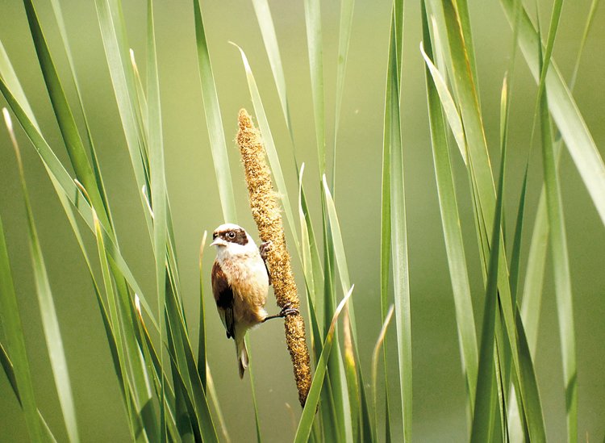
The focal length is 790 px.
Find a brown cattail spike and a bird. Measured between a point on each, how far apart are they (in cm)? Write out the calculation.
Brown cattail spike: at (278, 244), depth ≈ 51.9 cm
Bird: at (241, 285), depth ≈ 55.5 cm
Difference in the image plane ≈ 4.0 cm
Depth difference = 55.5 - 51.9 = 3.6 cm
Total distance = sqrt(difference in the image plane^2 + depth difference^2) = sqrt(4.0^2 + 3.6^2) = 5.4 cm
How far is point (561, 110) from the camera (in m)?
0.485
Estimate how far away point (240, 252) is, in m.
0.549
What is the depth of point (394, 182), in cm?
46.9
